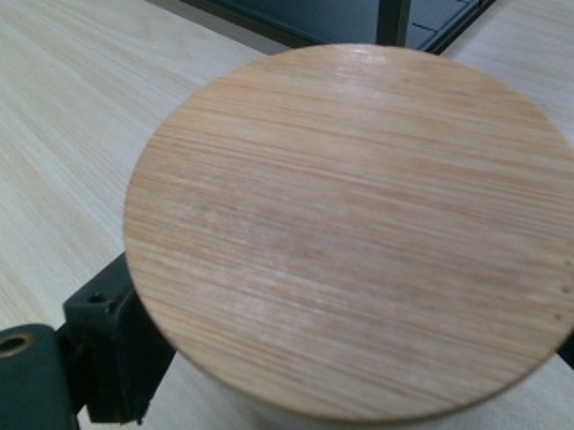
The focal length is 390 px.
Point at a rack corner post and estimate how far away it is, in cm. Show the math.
Location: (393, 20)
Endpoints: (377, 21), (407, 24)
Apparent size = √((407 − 377)² + (24 − 21)²) = 30 px
Physical size ≈ 1.3 cm
Depth = focal length × physical size ÷ apparent size = 390 × 1.3 ÷ 30 = 16.9 cm
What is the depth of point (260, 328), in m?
0.044
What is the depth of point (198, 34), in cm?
24.2
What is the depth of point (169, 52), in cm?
23.2
